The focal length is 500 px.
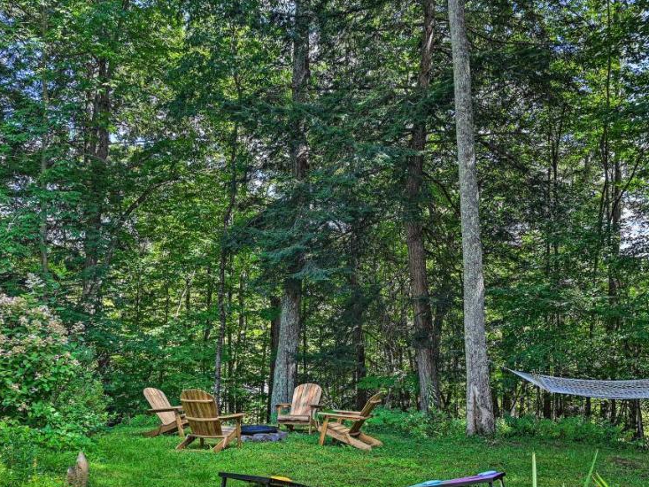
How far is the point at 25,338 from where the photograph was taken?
19.9 ft

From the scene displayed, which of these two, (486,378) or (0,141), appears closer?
(486,378)

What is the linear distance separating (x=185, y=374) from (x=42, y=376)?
22.1 ft

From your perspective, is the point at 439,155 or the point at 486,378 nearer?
the point at 486,378

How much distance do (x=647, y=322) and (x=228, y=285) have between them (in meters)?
9.92

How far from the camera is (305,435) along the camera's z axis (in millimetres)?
8337

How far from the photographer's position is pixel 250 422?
16152 millimetres

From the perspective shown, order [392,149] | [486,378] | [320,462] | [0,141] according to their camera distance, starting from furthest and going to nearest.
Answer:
[0,141] > [392,149] > [486,378] > [320,462]

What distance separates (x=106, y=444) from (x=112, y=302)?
22.8ft

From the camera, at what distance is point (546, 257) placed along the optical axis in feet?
35.9

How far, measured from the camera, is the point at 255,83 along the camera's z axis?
12.0m

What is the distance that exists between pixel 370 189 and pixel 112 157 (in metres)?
6.95

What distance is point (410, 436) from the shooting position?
8.08 metres

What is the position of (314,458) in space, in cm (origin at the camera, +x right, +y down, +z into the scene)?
(-12, 273, 613)

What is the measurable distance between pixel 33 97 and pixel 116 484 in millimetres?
9907

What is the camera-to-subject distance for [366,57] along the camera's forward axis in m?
10.9

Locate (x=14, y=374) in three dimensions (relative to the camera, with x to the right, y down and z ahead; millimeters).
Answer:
(-3690, 1580, 5847)

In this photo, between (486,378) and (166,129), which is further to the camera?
(166,129)

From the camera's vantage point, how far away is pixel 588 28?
33.0 ft

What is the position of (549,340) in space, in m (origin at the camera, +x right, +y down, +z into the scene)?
(4.65, 2.03, 10.25)

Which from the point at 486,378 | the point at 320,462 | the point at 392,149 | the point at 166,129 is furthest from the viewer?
the point at 166,129

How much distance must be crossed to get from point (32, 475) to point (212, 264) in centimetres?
965

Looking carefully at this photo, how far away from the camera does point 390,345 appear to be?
1242 cm
